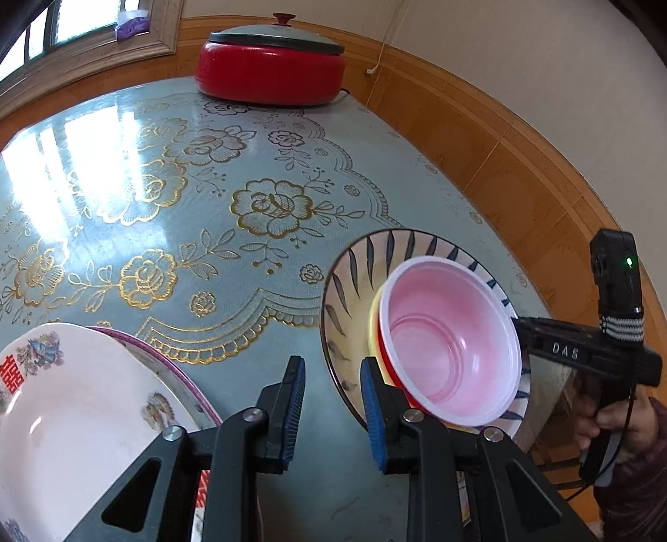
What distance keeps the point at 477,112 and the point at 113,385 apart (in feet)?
4.428

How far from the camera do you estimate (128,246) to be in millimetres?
191

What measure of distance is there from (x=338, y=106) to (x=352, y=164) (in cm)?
28.2

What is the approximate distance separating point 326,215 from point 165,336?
197mm

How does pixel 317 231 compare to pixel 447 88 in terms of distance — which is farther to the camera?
pixel 447 88

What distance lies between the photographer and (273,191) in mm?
284

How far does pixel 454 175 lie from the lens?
1.121 meters

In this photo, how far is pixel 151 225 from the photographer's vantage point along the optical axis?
0.211 m

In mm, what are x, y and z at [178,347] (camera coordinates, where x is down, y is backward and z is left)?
(52, -160, 110)

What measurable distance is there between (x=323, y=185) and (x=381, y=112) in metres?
1.403

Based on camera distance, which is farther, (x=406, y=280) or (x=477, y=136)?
(x=477, y=136)

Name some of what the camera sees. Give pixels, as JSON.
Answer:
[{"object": "floral plates", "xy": [72, 408]}]

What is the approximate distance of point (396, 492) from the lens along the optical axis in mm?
139

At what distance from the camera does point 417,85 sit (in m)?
1.119

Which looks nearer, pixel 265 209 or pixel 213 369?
pixel 213 369

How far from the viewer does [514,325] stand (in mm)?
171

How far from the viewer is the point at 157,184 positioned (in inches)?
9.61

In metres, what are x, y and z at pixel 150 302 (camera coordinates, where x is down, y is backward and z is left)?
(0.022, -0.171, 0.141)
